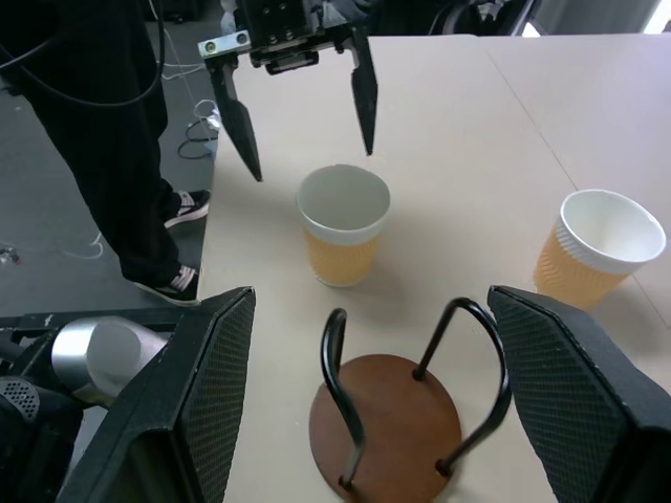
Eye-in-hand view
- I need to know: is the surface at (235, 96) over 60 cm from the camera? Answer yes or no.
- No
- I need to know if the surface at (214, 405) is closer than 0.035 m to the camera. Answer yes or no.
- No
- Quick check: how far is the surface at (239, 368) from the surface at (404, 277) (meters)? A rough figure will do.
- 0.30 m
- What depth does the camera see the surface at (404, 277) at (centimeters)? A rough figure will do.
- 37 cm
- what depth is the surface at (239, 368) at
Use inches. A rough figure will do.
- 3 in
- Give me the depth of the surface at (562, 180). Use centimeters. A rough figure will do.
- 46 cm
